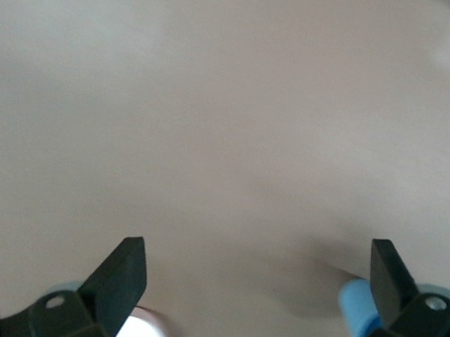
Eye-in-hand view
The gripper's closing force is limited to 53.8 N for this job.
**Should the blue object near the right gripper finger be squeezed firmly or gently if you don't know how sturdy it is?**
Gently

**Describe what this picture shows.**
Two gripper fingers reach in over a plain pale surface, with a rounded blue object by the right finger and a bright white object by the left one.

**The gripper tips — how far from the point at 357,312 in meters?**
0.363

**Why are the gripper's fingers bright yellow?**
They aren't yellow; they're black.

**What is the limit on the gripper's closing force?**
The closing force is limited to 53.8 N.

